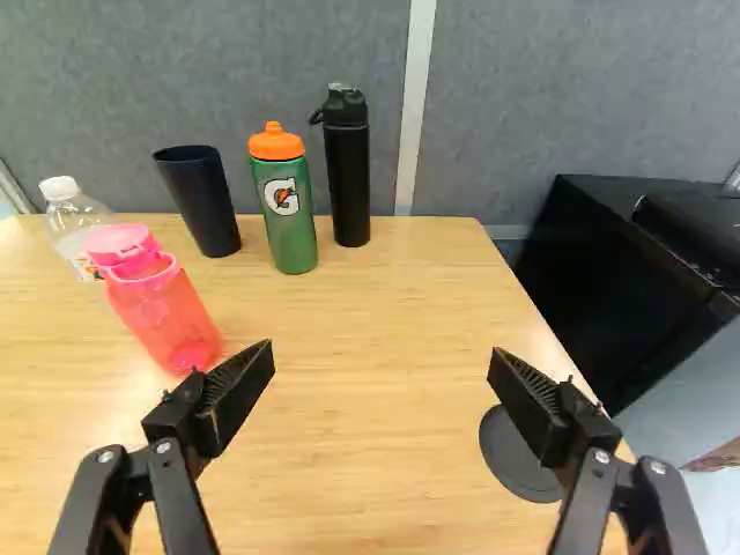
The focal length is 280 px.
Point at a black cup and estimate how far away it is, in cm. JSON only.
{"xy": [199, 197], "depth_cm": 42.2}
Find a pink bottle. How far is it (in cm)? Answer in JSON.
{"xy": [172, 318], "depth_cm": 26.2}
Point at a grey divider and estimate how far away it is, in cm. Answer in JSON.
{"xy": [288, 69], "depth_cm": 48.4}
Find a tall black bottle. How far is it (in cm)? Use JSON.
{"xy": [347, 172], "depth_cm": 44.9}
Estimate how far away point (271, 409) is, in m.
0.300
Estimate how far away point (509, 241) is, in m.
0.755
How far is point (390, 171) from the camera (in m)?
0.611
